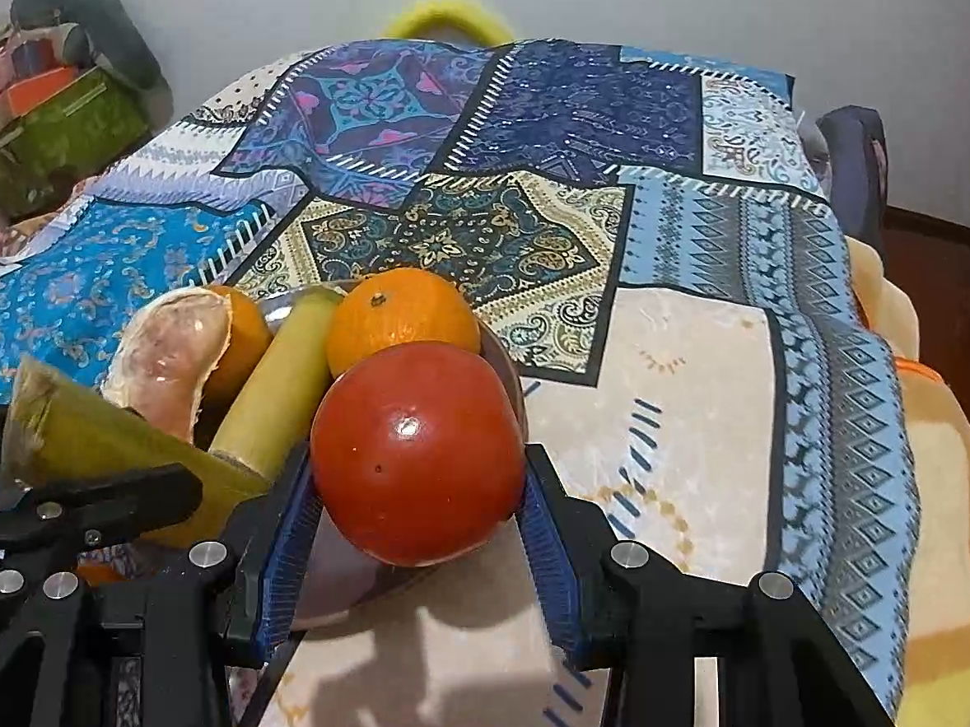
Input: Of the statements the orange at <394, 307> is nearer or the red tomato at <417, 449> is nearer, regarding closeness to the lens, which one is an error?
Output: the orange is nearer
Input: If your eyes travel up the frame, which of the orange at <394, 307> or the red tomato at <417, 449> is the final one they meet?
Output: the orange
